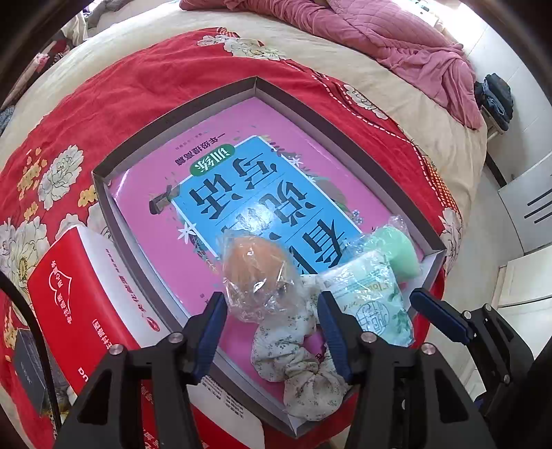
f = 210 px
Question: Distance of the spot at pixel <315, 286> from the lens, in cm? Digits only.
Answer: 15.2

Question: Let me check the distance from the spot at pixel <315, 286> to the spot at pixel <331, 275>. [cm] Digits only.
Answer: 2.1

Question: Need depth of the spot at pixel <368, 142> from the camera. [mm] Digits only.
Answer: 220

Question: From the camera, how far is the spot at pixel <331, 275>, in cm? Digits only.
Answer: 13.7

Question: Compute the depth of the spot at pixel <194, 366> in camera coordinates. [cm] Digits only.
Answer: 6.6

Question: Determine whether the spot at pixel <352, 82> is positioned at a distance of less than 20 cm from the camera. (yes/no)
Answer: No.

